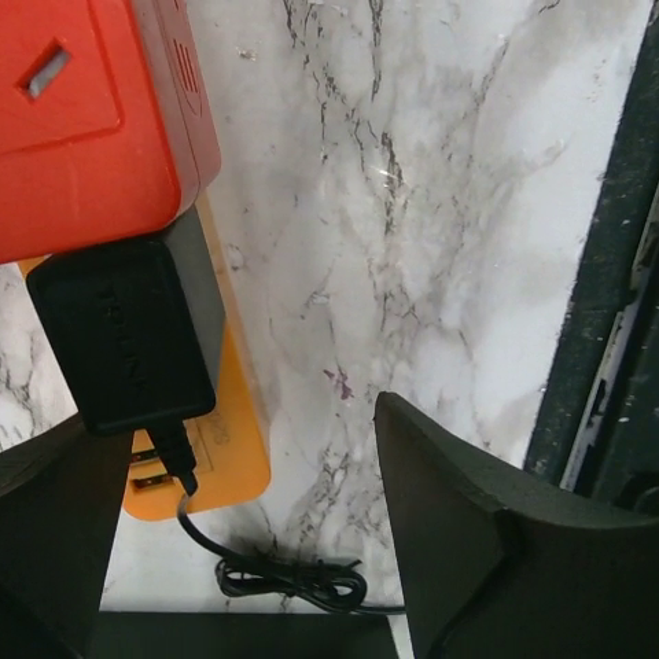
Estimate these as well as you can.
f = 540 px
How far is the red cube socket seen at (x=10, y=131) from the end of the gripper fingers?
=> 9.6 centimetres
